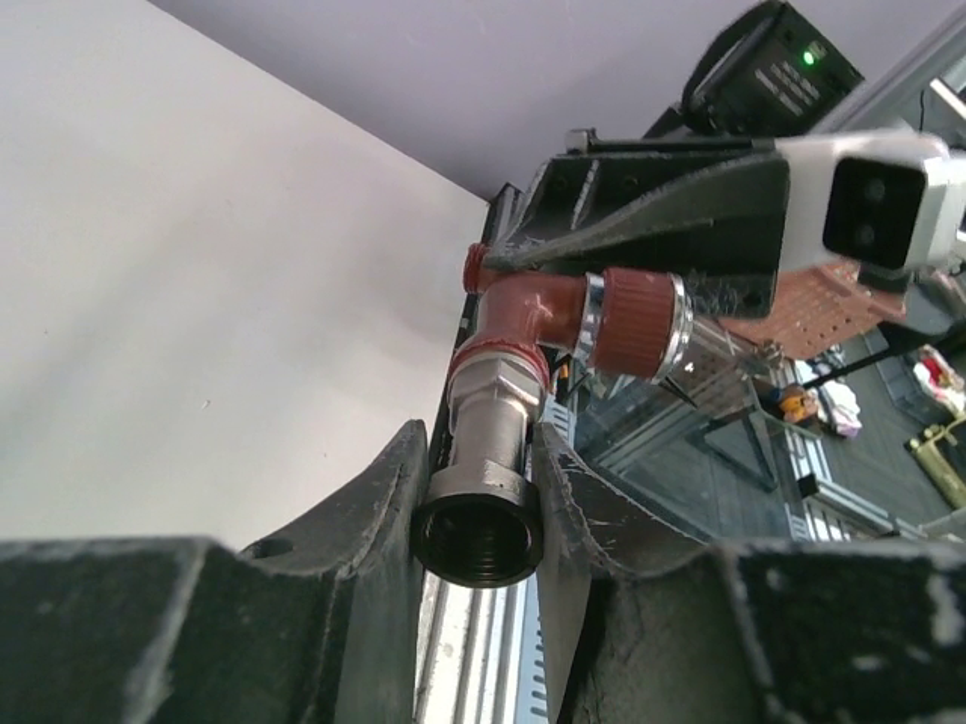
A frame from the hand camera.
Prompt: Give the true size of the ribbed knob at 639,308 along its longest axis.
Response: around 0.034 m

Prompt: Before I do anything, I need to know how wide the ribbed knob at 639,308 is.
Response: Something like 0.023 m.

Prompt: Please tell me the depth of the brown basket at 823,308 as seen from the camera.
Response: Looks like 0.869 m.

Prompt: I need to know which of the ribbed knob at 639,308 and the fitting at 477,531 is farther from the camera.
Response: The ribbed knob is farther.

